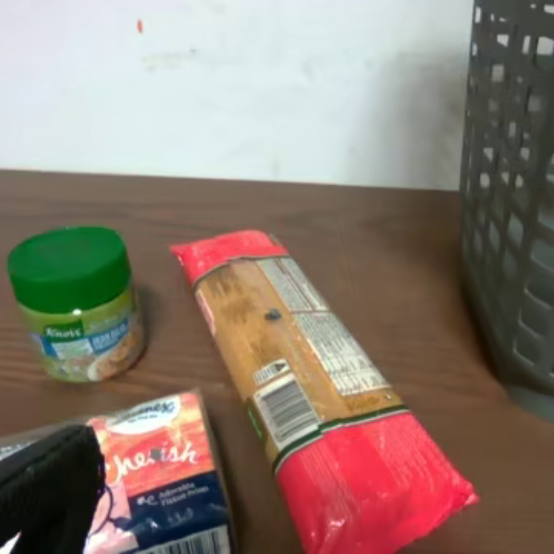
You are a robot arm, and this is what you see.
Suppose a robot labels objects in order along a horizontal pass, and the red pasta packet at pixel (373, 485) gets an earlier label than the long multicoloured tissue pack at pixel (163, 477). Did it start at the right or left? Right
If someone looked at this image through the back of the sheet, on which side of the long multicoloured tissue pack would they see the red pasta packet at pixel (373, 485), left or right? Left
